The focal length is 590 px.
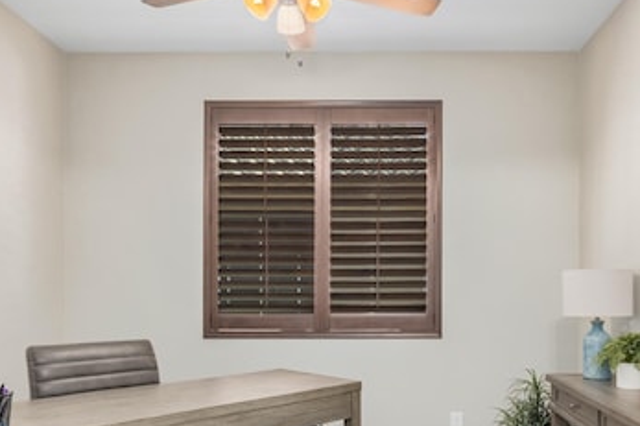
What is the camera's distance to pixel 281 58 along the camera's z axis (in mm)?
4120

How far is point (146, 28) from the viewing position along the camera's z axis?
3.81 metres

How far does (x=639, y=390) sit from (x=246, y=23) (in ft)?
9.60

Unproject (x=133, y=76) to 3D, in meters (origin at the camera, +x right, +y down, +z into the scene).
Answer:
(-1.23, -0.89, 4.21)

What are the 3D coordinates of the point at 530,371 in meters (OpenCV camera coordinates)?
(1.38, 1.04, 3.66)

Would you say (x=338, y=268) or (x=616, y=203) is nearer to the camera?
(x=616, y=203)

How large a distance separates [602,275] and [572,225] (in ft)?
3.55

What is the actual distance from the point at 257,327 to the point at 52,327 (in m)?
1.31

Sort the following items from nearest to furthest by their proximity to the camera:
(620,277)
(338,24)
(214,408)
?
(214,408) → (620,277) → (338,24)

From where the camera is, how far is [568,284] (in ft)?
9.44

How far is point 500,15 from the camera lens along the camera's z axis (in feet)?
11.3

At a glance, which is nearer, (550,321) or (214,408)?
(214,408)

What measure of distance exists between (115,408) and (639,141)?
275 centimetres

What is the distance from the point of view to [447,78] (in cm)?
399

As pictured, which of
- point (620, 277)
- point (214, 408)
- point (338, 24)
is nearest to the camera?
point (214, 408)

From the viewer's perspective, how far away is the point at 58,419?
2.01 metres

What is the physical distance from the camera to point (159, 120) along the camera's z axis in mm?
4158

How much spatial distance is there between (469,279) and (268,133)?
1.67 metres

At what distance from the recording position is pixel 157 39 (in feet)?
13.0

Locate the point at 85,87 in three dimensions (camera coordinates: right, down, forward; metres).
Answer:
(-1.55, -0.82, 4.23)

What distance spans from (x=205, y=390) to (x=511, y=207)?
7.75ft

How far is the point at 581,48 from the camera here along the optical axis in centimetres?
385

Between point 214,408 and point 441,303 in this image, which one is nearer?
point 214,408
